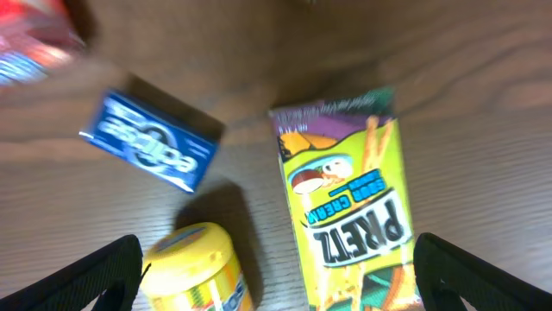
**Question:** Range to the container seen at 192,281 (m)?
**Answer:** Looks like 0.158 m.

**Question:** Up-down offset from the TCP line to the blue pack seen at 133,130, per the wrist camera (m)?
**Answer:** 0.011 m up.

**Question:** How far does the hand have to reach forward to get level with the blue pack seen at 133,130 (m)?
**Answer:** Roughly 0.095 m.

